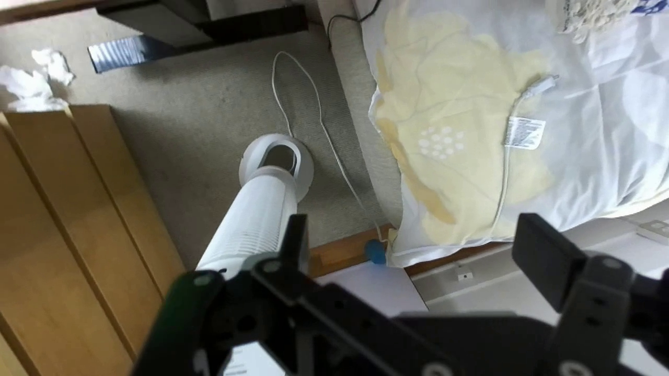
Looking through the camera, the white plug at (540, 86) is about 63 centimeters away.
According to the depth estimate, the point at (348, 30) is 90 centimeters from the camera.
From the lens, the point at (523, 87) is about 64 centimeters away.
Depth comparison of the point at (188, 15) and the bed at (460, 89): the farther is the point at (188, 15).
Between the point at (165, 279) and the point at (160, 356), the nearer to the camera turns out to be the point at (160, 356).
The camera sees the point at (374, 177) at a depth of 105 centimeters.
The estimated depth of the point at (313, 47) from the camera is 127 centimeters.
